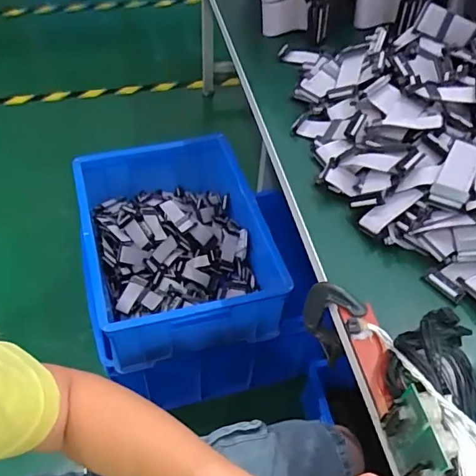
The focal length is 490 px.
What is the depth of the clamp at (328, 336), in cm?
52.1
